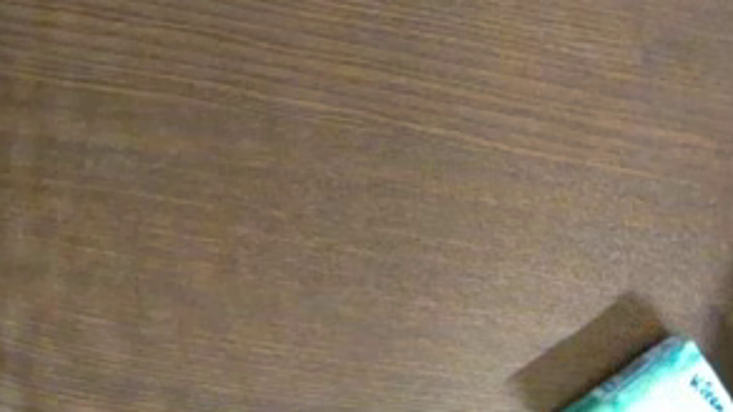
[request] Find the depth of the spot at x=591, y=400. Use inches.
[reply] 14.8 inches
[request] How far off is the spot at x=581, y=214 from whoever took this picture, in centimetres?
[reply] 39.0 centimetres
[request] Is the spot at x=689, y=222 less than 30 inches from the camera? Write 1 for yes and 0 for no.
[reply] 1
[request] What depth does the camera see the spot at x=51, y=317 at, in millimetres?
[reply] 359 millimetres
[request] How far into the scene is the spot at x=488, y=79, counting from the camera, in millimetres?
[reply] 384 millimetres
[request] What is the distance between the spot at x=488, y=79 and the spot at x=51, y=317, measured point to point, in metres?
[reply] 0.228 metres
